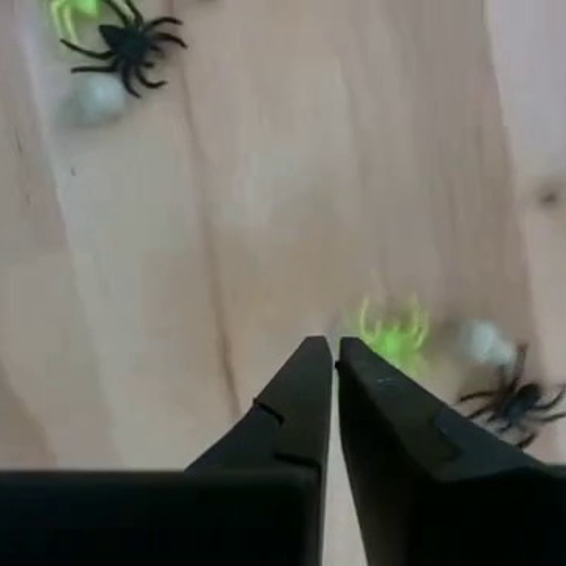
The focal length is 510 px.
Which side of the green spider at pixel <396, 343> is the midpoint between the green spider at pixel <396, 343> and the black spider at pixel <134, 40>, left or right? left
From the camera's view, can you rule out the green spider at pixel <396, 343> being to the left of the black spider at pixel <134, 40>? yes
